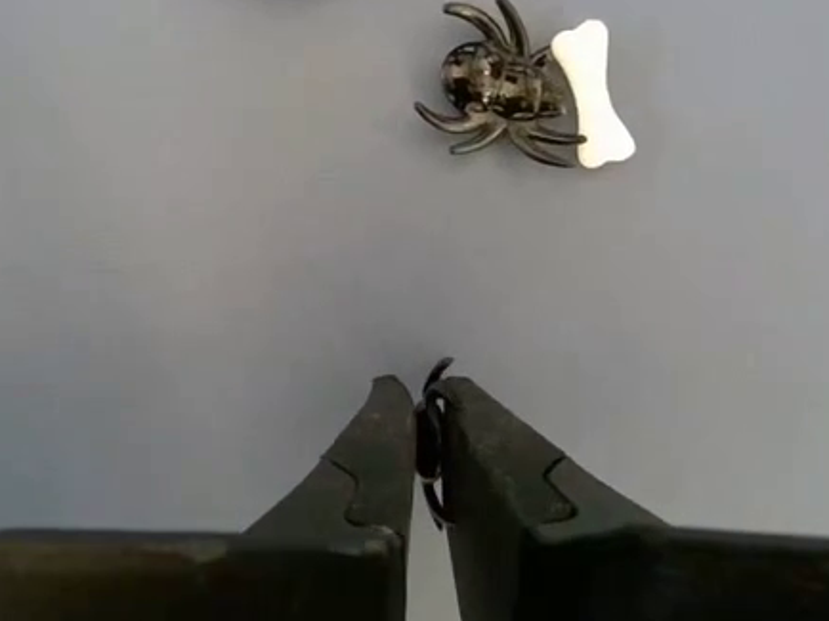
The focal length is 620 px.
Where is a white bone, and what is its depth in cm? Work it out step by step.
Location: (577, 46)
Endpoints: (577, 27), (609, 161)
Size in pixels = sqrt((609 - 577)**2 + (161 - 27)**2) = 138 px
Physical size ~ 2.5 cm
Depth = focal length * physical size / size in pixels = 620 * 2.5 / 138 = 11.2 cm
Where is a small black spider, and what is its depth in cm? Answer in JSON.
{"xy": [501, 94], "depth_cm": 11.2}
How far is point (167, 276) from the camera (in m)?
0.115
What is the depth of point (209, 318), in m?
0.116
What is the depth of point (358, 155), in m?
0.115
